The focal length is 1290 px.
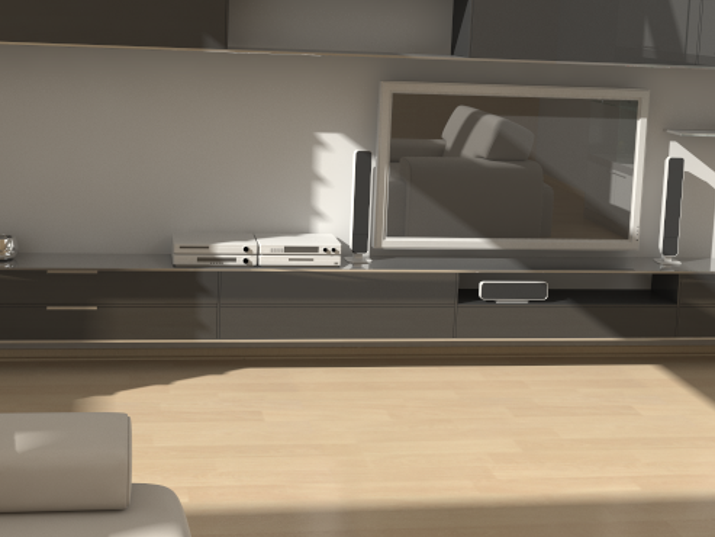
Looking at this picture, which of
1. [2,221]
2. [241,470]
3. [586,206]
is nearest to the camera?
[241,470]

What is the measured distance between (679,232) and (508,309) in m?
0.99

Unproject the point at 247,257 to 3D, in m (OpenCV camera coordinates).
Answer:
(-0.46, -0.05, 5.36)

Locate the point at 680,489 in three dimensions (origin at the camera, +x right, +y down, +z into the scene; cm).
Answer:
(108, 74, 437)

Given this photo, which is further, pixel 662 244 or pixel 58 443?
pixel 662 244

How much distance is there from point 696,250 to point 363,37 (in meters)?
1.87

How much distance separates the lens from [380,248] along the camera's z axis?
5728 mm

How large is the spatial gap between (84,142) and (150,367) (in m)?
0.99

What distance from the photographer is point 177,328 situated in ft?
17.5

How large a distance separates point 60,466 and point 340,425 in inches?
83.1

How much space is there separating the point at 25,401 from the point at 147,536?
7.72ft

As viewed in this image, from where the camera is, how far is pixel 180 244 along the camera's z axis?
530cm

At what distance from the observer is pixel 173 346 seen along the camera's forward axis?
5656 mm

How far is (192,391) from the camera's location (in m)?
5.21

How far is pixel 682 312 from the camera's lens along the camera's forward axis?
572cm

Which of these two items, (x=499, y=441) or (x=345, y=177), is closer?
(x=499, y=441)

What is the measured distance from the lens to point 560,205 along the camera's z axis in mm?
5738

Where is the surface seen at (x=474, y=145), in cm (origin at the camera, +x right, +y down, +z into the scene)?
(51, -54, 561)

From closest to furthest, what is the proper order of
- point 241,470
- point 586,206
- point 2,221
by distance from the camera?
point 241,470 < point 2,221 < point 586,206

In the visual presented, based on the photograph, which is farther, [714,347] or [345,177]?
[714,347]

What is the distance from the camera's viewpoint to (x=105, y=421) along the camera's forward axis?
3.03 metres

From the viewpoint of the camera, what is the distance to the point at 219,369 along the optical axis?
5.52 meters

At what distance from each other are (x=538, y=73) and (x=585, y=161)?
45cm
